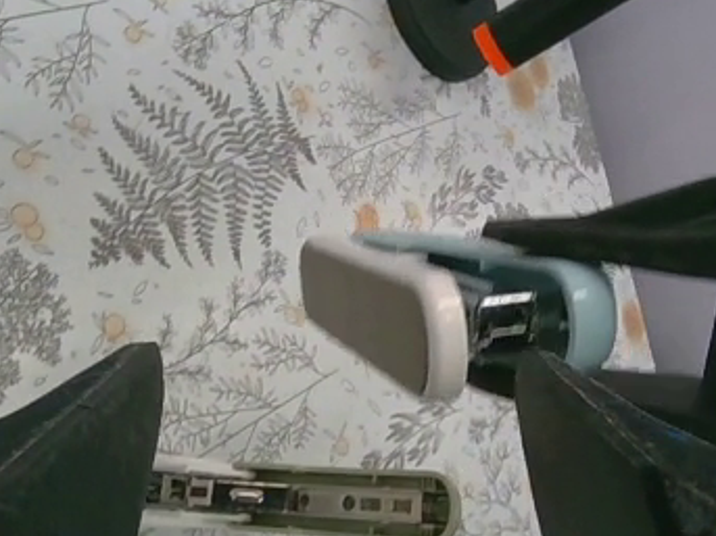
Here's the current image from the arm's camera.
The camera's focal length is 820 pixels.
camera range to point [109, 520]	115 mm
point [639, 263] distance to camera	181 mm
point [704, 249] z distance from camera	175 mm
